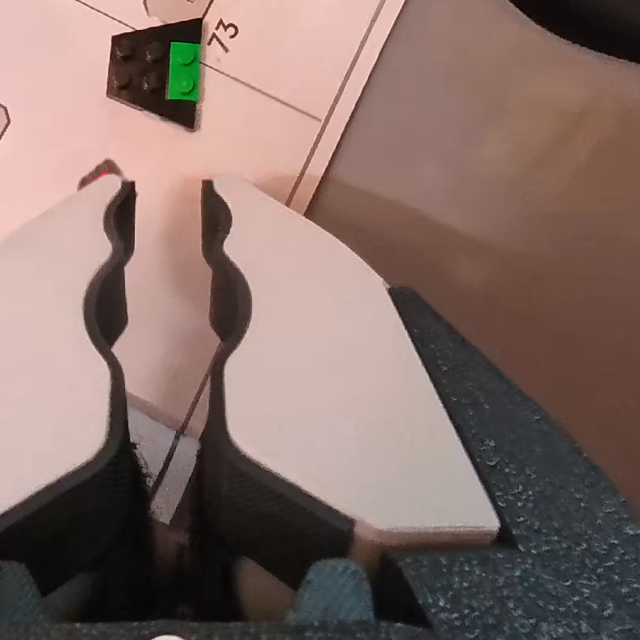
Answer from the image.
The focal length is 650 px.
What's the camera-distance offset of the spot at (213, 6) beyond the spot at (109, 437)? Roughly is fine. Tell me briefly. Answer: Roughly 10 cm farther from the camera.
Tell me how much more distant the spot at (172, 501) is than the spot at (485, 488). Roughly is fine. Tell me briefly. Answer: 9 cm farther.
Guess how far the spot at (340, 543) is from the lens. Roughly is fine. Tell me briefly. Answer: Roughly 7 cm from the viewpoint.
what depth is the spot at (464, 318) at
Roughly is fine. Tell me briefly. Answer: Roughly 19 cm.
